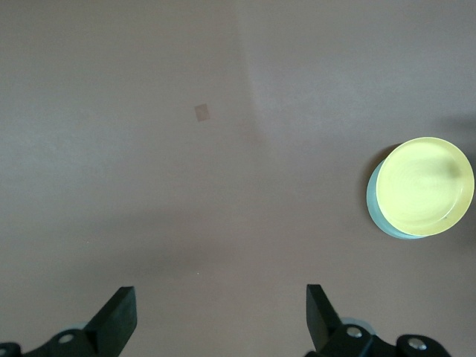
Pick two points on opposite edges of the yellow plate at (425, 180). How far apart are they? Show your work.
Actual span ≈ 18.6 cm
Edges: (425, 137), (425, 235)
Span in the image = 235 − 137 = 98 px
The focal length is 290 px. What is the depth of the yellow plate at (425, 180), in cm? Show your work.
Distance from the camera = focal length × actual span ÷ span in the image = 290 × 18.6 ÷ 98 = 55.0 cm
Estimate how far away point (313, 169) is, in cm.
56.4
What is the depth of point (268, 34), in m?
0.538
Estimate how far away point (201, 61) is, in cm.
54.2
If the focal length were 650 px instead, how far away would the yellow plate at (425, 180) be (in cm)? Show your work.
Distance from the camera = focal length × actual span ÷ span in the image = 650 × 18.6 ÷ 98 = 123.4 cm
